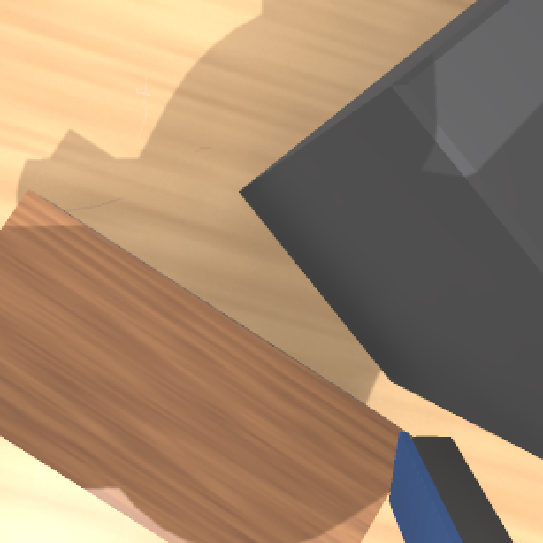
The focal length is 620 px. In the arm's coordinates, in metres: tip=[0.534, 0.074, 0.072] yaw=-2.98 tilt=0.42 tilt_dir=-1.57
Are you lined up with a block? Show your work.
Block: pixel (154, 395)
Going straight down, the gripper lands at: (181, 446)
Error right in the image ≈ -0.005 m
Error up in the image ≈ 0.010 m
Image right, in the arm's axes = (cos(yaw), sin(yaw)) = (cos(-2.98), sin(-2.98)) = (-0.987, -0.161)
Image up, in the arm's axes = (-sin(yaw), cos(yaw)) = (0.161, -0.987)
Move = error right * image right + error up * image up = -0.005 * (-0.987, -0.161) + 0.010 * (0.161, -0.987) = (0.007, -0.009) m
Target = tip + move = (0.534, 0.074) + (0.007, -0.009) = (0.541, 0.065) m
Distance to move = sqrt(0.007^2 + (-0.009)^2) = 0.011 m
Lined up (within 0.02 m)? 0.011 < 0.02, so yes
